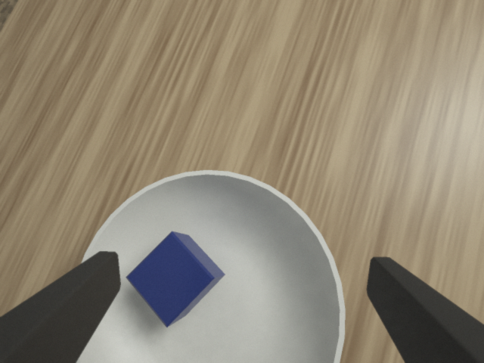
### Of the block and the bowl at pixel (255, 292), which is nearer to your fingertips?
the block

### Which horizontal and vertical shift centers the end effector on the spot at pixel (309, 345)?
4.0 cm right, then 8.1 cm down

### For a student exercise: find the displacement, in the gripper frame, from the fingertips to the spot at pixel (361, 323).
7.8 cm right, then 7.9 cm down, then 6.9 cm forward

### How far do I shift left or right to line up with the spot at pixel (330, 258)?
5.1 cm right

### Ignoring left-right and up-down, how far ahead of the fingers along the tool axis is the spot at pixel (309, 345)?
5.1 cm

